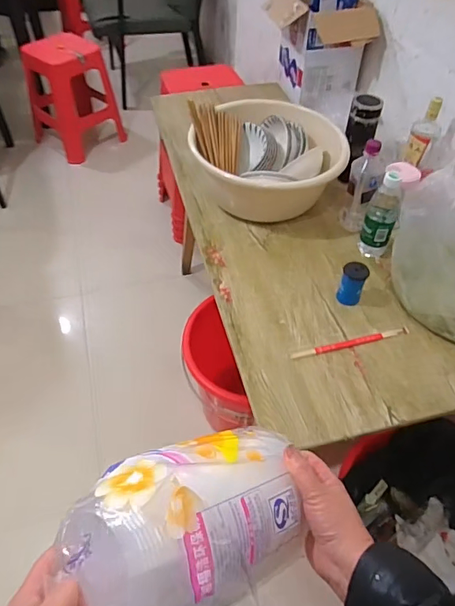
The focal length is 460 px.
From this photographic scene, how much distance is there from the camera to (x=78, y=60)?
7.265 ft

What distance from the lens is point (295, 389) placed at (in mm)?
780

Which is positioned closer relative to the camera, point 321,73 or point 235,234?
point 235,234

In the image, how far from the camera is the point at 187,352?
4.053 feet

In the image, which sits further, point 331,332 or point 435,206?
point 331,332

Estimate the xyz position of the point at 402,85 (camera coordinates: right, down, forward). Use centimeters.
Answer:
(45.5, -56.6, 119.9)

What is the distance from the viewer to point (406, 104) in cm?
119.7

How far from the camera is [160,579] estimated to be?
323 millimetres

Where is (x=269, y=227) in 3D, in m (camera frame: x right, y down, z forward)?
(0.097, -0.174, 1.056)

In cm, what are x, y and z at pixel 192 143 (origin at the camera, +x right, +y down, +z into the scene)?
(-7.9, -35.8, 103.7)

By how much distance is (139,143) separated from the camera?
2.73 m

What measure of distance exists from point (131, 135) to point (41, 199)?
2.512ft

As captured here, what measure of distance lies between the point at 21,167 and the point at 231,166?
179.2 cm

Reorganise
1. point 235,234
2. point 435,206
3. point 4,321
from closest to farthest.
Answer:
point 435,206 < point 235,234 < point 4,321

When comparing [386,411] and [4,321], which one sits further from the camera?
[4,321]

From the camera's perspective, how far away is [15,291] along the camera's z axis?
6.068ft

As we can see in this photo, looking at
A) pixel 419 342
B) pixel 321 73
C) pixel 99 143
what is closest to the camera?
pixel 419 342

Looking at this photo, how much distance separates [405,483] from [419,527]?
12.5 cm

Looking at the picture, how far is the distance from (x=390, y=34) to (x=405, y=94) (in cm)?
16.4

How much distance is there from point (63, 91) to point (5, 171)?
0.51 meters

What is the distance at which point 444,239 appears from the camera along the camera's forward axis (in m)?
0.75

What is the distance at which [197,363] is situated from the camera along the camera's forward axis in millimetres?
1231

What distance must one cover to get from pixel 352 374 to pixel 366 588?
44.6cm
